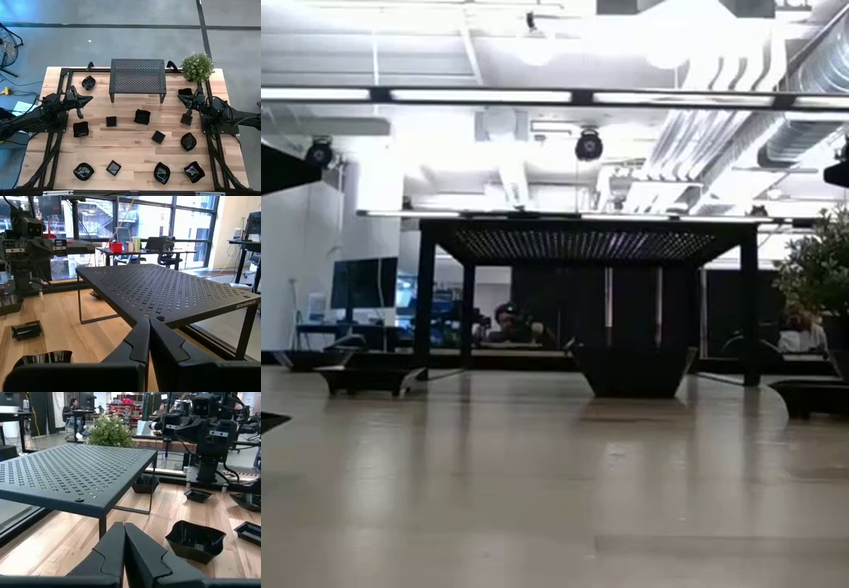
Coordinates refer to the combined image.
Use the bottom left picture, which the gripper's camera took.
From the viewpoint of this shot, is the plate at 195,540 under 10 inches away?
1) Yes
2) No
2)

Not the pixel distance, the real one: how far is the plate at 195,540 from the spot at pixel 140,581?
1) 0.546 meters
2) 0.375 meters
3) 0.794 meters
2)

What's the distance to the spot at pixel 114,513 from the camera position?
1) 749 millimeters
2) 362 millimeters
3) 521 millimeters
3)

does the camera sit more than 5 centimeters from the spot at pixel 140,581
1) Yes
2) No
1)

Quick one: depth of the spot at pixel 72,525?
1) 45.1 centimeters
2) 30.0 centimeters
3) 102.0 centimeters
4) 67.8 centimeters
1)

